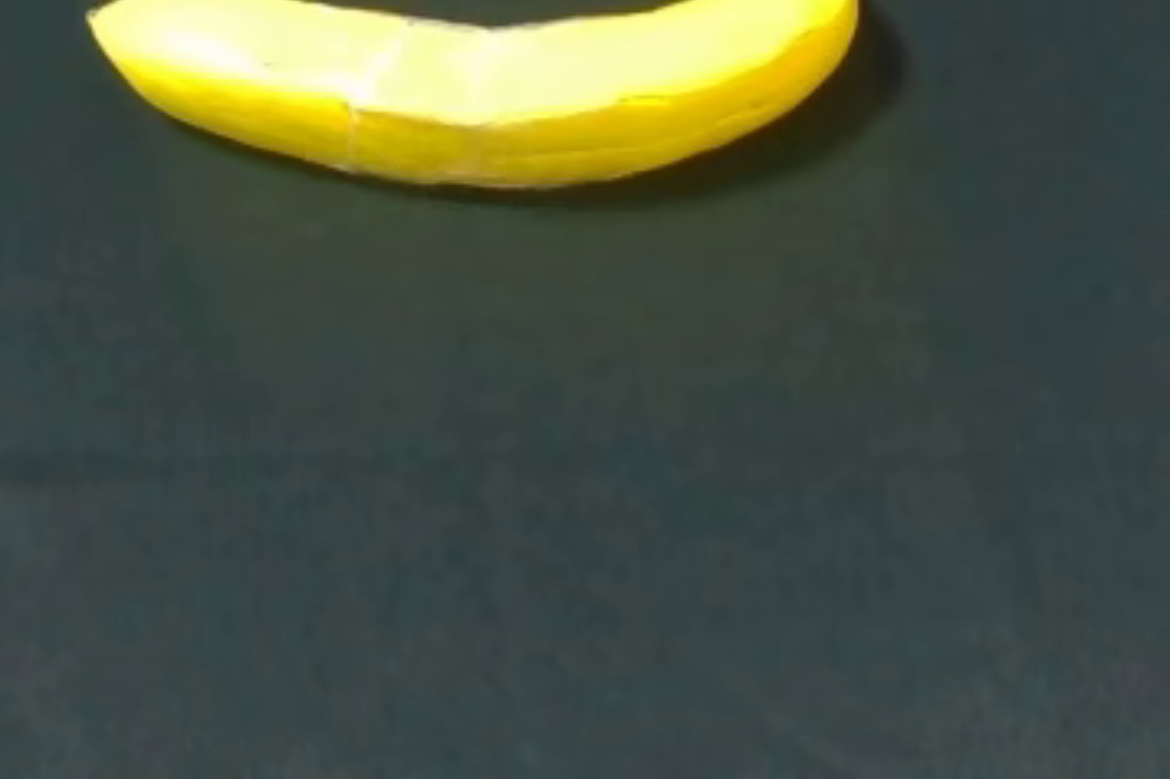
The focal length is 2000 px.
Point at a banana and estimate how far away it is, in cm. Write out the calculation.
Location: (580, 100)
Edges: (152, 102), (847, 46)
Span in pixels = sqrt((847 - 152)^2 + (102 - 46)^2) = 697 px
True span: about 16.6 cm
Distance from the camera = focal length * true span / span in pixels = 2000 * 16.6 / 697 = 47.6 cm
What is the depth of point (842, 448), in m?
0.427
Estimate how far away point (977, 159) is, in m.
0.478
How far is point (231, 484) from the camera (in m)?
0.426
